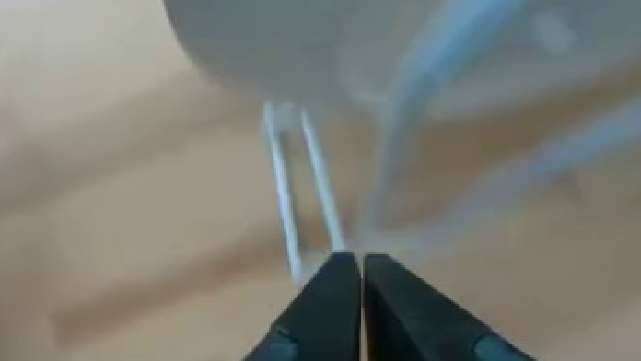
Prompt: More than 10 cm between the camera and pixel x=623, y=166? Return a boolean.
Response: true

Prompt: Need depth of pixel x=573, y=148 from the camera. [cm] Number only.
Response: 26.2

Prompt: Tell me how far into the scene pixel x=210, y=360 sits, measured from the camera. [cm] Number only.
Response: 25.3

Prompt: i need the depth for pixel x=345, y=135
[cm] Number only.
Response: 27.2

